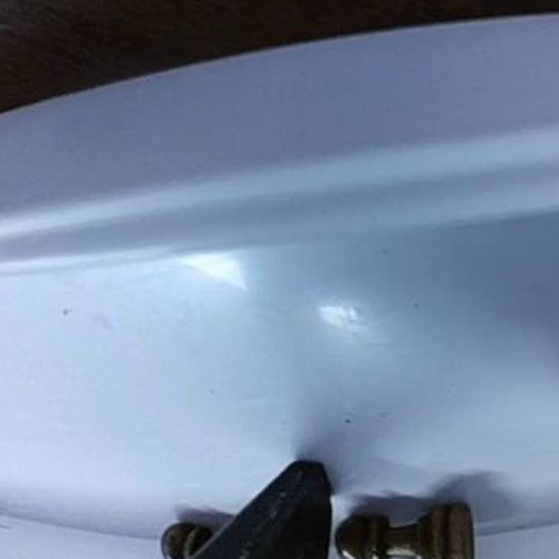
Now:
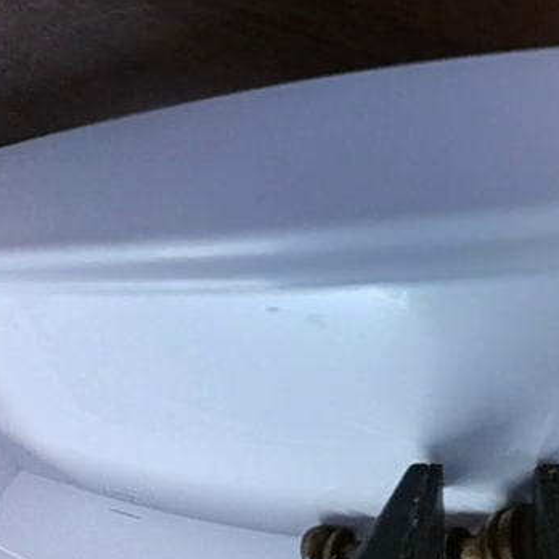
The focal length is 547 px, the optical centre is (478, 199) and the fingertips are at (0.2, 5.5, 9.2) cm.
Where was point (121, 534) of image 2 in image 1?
out of view
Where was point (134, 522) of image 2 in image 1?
[3, 533]
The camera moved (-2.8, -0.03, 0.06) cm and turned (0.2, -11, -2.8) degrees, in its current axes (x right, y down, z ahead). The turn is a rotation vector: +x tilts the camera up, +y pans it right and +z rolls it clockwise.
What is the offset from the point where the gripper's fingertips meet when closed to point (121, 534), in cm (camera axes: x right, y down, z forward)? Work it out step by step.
Same point in image 1: out of view, so can't triangulate
Depth by eye ≈ 10.9 cm
Right of the camera ≈ -9.9 cm
Down from the camera ≈ 9.3 cm
From the fingertips = (right, down, depth) - fingertips = (-9.9, 9.3, 10.9) - (0.2, 5.5, 9.2) = (-10.1, 3.8, 1.7) cm
Between the fingers? no
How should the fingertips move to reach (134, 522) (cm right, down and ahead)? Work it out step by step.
Same point in image 1: (3, 533)
Lens distortion: too large to triangulate
Depth by eye ≈ 11.3 cm
Right of the camera ≈ -9.6 cm
Down from the camera ≈ 9.1 cm
From the fingertips = (right, down, depth) - fingertips = (-9.6, 9.1, 11.3) - (0.2, 5.5, 9.2) = (-9.8, 3.6, 2.1) cm
Between the fingers? no
